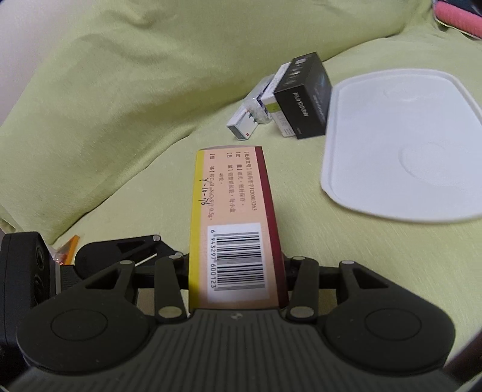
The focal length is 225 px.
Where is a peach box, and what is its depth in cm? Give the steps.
Pixel: (234, 217)
Endpoints: (191, 230), (276, 226)
Apparent size = sqrt((276 - 191)^2 + (230 - 226)^2) = 85 px
Actual size ≈ 3.7 cm
Depth = focal length * actual size / apparent size = 225 * 3.7 / 85 = 9.8 cm
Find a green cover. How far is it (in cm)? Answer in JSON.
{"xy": [151, 91], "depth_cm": 45.0}
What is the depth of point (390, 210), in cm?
16.5
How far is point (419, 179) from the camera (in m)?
0.161
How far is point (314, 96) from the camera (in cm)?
25.0
